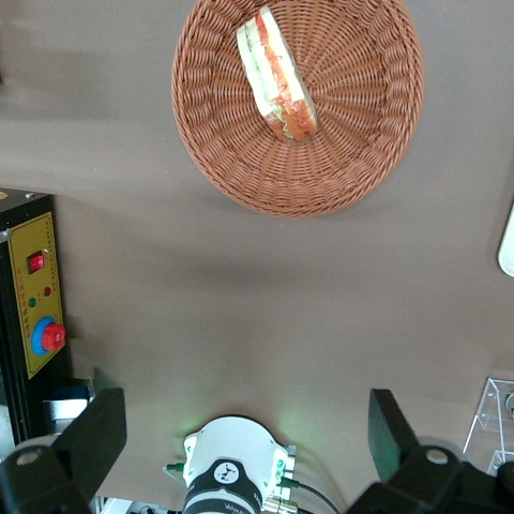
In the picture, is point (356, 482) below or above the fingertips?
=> Point (356, 482) appears below the fingertips in the picture.
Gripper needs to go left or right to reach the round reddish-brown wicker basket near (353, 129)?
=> Should be right.
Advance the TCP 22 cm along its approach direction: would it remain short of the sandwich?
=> Yes
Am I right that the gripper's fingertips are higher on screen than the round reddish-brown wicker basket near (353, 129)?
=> No.
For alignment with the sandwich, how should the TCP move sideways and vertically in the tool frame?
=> That's 0.8 cm to the right and 20.7 cm up.
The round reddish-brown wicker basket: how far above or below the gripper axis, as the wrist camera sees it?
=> Target offset 16.0 cm up.
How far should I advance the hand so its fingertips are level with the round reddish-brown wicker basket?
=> Roughly 40.0 cm ahead of the tips.
